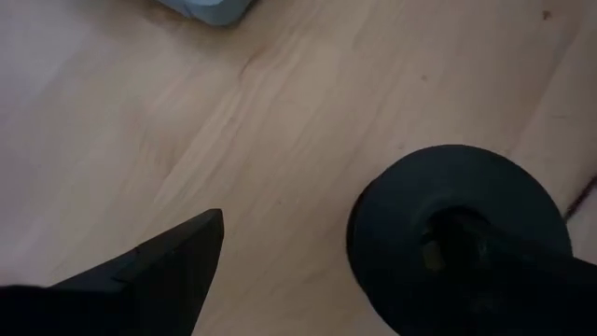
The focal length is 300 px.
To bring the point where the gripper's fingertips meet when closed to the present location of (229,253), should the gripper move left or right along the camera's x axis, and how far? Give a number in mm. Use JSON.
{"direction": "left", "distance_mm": 43}

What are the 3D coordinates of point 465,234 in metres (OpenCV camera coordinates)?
(0.048, 0.019, 0.087)

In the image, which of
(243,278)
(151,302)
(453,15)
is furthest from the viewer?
(453,15)

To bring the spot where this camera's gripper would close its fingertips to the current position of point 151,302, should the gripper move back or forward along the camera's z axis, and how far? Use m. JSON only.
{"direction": "back", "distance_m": 0.044}

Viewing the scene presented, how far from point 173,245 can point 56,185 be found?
0.387 feet

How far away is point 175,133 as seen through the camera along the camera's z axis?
0.152m

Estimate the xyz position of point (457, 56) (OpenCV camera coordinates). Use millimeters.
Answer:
(80, -58, 152)

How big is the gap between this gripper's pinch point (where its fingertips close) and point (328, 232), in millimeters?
31

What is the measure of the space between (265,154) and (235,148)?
1.5 centimetres

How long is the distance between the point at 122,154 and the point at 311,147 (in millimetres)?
95

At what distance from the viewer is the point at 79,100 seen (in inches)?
6.25

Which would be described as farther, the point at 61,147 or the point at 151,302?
the point at 61,147

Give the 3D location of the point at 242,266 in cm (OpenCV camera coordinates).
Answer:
(-2.7, 4.4, 13.8)

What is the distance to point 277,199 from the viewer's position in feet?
0.469

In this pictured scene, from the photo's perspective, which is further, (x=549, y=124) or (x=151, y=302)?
(x=549, y=124)

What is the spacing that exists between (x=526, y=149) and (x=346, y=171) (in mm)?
86

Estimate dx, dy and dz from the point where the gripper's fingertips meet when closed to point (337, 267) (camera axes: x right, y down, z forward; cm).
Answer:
(0.6, 2.4, 2.6)

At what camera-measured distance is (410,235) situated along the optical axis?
11.6 cm

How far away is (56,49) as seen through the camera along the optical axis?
166 millimetres

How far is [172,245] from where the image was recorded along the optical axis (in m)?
0.075

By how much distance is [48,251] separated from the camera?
144mm

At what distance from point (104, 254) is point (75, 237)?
17 mm

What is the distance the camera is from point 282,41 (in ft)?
0.522

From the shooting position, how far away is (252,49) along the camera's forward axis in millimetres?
159

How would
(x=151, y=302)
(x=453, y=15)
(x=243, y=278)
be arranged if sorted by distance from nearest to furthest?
(x=151, y=302)
(x=243, y=278)
(x=453, y=15)

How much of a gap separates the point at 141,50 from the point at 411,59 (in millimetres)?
144

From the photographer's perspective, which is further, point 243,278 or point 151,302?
point 243,278
